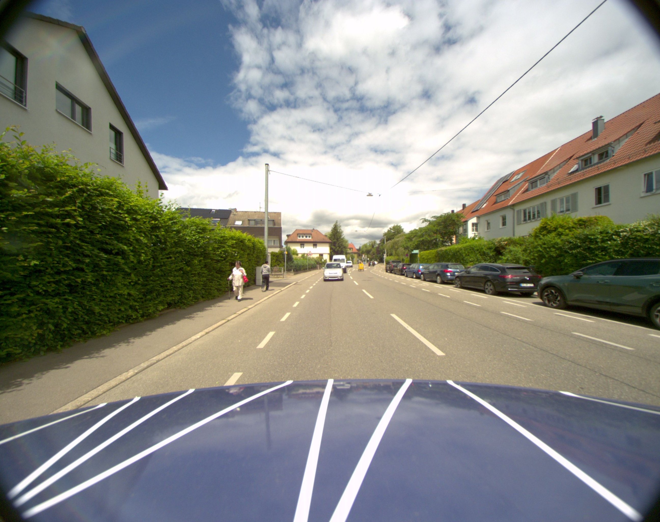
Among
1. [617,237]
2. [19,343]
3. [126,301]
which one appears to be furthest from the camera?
[617,237]

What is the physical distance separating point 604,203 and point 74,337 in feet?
92.7

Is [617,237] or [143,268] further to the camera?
[617,237]

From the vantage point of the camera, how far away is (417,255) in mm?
32847

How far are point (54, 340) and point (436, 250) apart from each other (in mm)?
28015

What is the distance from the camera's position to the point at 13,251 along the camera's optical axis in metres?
3.30

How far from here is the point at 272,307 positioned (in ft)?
29.8

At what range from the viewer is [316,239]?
63.1 meters

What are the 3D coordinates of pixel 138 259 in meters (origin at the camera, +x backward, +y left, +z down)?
(-5.46, 4.54, -0.11)

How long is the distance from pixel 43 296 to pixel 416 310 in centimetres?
845

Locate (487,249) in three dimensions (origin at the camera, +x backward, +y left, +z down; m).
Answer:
(-19.16, -12.90, -1.16)

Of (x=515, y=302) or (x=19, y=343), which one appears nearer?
(x=19, y=343)

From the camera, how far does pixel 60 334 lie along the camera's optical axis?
400cm

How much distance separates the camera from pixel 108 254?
15.2 feet

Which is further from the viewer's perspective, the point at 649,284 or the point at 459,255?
the point at 459,255

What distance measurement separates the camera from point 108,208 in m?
4.74

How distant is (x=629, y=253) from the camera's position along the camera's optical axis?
329 inches

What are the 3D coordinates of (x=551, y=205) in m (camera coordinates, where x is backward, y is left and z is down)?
(-21.12, -20.02, -5.26)

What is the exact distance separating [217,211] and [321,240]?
29.9 meters

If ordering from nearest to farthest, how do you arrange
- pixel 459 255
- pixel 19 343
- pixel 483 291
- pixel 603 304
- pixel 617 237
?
pixel 19 343, pixel 603 304, pixel 617 237, pixel 483 291, pixel 459 255

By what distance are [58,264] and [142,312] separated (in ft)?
7.68

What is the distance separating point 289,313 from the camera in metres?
7.74

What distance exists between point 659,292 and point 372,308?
656 centimetres
